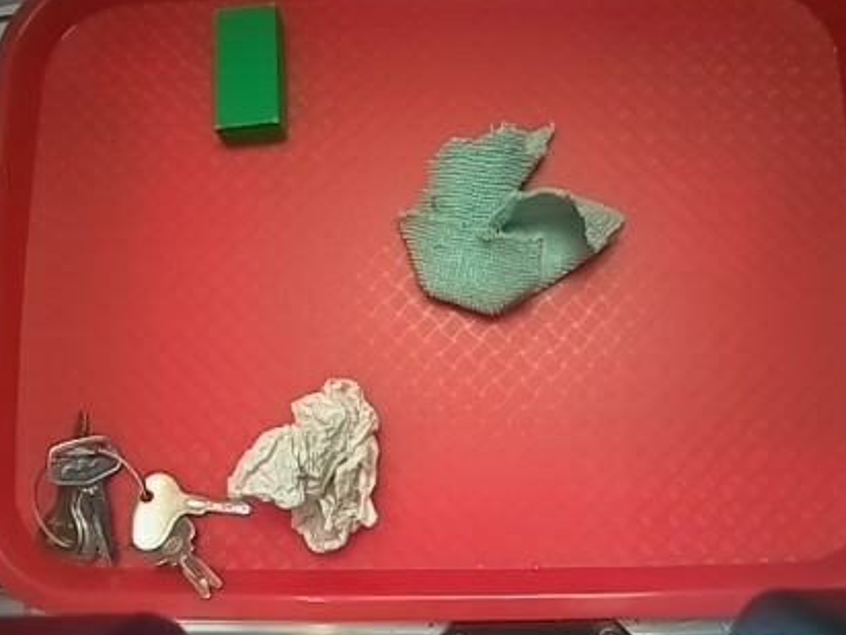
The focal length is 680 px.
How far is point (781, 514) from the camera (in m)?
0.295
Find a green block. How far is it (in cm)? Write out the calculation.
Location: (249, 72)
Opposite edges: (214, 73), (282, 73)
Size in the image = 282 - 214 = 68 px
Real size ~ 3.2 cm
Depth = focal length * real size / size in the image = 680 * 3.2 / 68 = 32.0 cm
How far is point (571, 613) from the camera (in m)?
0.275
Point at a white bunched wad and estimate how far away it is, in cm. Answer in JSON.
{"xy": [319, 461], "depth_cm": 28.6}
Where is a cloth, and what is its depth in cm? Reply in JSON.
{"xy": [493, 241], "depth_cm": 29.9}
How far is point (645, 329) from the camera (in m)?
0.303
